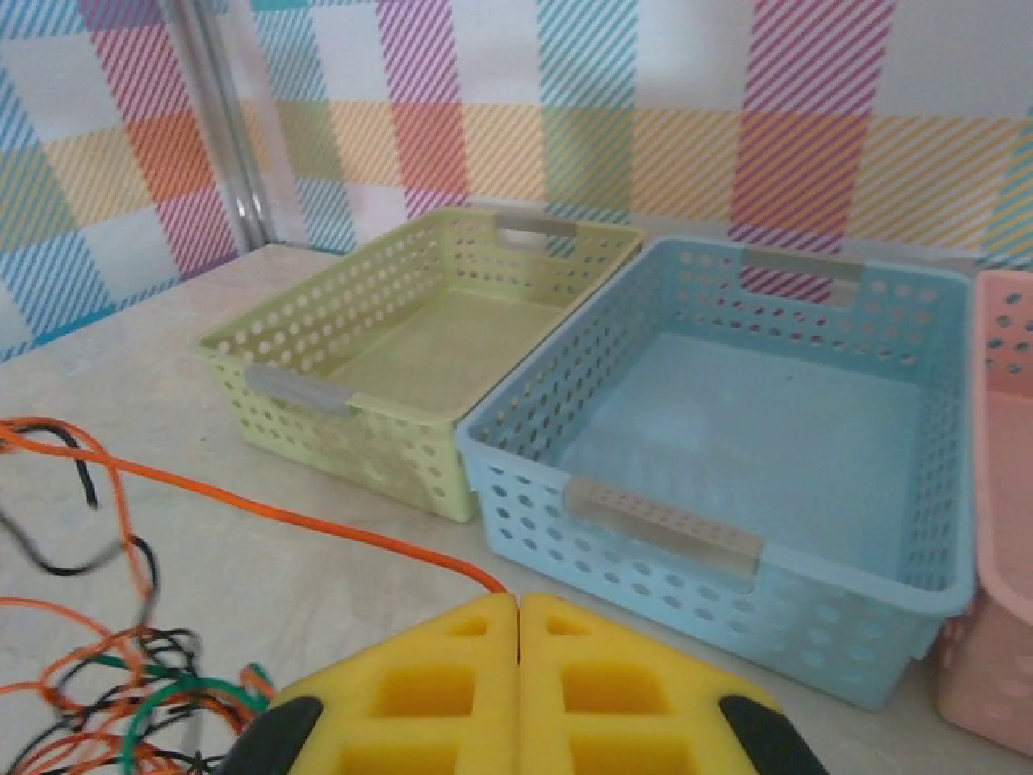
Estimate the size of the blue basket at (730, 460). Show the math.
True span ≈ 21.3 cm
Edge pixels: (548, 339), (971, 516)
Span in the image = sqrt((971 - 548)^2 + (516 - 339)^2) = 459 px
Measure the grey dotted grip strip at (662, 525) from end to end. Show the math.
True span ≈ 7.8 cm
Edge pixels: (564, 492), (759, 559)
Span in the image = sqrt((759 - 564)^2 + (559 - 492)^2) = 206 px
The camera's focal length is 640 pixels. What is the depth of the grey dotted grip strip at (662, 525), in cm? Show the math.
Depth = focal length * true span / span in the image = 640 * 7.8 / 206 = 24.2 cm
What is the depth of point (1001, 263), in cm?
44.3
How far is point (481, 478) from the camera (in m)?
0.31
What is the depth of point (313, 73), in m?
0.68
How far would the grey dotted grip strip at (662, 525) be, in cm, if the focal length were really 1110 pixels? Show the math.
Depth = focal length * true span / span in the image = 1110 * 7.8 / 206 = 42.0 cm
